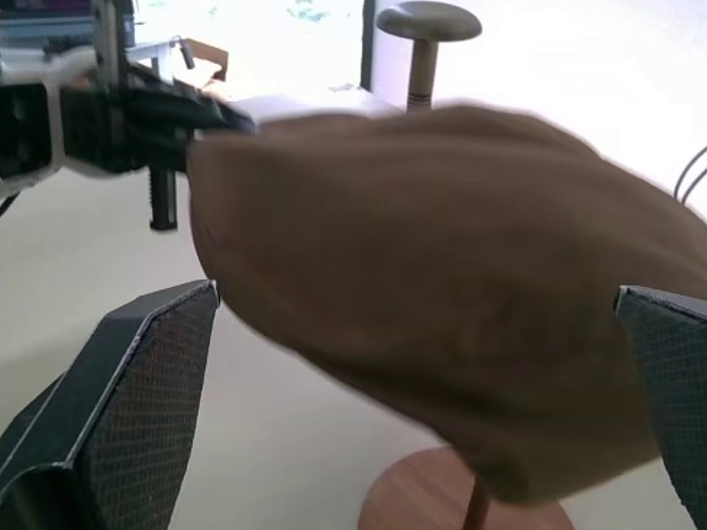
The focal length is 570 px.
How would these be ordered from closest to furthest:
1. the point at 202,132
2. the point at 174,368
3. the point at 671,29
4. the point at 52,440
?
the point at 52,440, the point at 174,368, the point at 202,132, the point at 671,29

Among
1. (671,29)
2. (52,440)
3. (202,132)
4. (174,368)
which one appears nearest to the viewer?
(52,440)

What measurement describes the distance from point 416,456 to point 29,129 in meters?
0.315

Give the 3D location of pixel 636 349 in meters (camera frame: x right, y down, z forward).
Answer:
(0.049, 0.015, 0.101)

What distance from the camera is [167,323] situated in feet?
0.259

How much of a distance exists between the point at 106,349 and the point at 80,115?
238 mm

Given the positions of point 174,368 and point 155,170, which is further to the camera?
point 155,170

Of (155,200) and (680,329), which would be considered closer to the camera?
(680,329)

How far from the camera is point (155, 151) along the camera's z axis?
0.289m

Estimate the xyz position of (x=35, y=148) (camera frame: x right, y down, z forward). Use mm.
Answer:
(-146, -54, 256)

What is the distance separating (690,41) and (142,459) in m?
0.836

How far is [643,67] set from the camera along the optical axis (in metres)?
0.764

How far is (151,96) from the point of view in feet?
0.935

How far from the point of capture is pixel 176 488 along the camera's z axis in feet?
0.271

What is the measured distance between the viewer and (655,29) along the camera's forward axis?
740 millimetres

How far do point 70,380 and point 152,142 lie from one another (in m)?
0.245

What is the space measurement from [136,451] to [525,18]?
3.091ft

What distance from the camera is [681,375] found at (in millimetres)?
87

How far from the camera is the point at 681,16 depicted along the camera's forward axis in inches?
28.07

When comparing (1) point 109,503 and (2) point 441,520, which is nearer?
(1) point 109,503

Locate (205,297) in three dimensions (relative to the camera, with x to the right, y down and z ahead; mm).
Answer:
(-25, 5, 96)

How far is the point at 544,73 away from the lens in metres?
0.876

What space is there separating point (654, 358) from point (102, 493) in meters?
0.085
